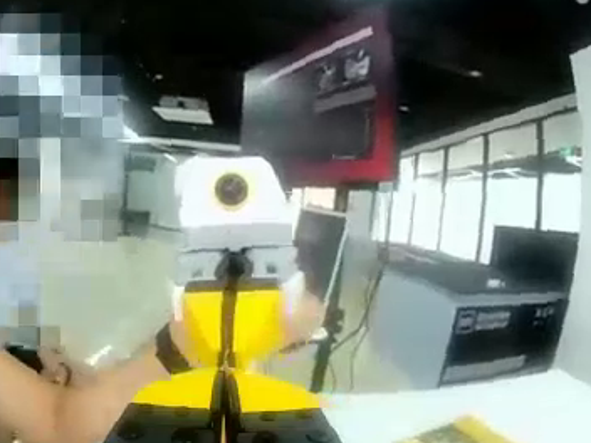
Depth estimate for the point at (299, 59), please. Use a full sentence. Seen from the camera, the point at (299, 59) lies at a depth of 75 centimeters.
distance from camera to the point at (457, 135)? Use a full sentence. The camera sees the point at (457, 135) at a depth of 429 centimeters.
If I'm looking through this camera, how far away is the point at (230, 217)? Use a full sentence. As far as I can tell, the point at (230, 217) is 23 centimeters from the camera.
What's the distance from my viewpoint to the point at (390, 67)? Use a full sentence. Looking through the camera, the point at (390, 67) is about 54 centimeters away.
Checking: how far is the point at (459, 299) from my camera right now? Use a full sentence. In camera coordinates, the point at (459, 299) has a depth of 191 centimeters.
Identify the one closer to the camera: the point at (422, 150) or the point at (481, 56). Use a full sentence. From the camera's viewpoint, the closer of the point at (422, 150) and the point at (481, 56) is the point at (481, 56).
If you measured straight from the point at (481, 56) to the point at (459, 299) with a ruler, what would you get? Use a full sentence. distance from the point at (481, 56) to the point at (459, 299) is roughly 194 centimeters
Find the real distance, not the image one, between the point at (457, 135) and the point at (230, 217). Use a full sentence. distance from the point at (457, 135) to the point at (230, 217) is roughly 477 centimeters
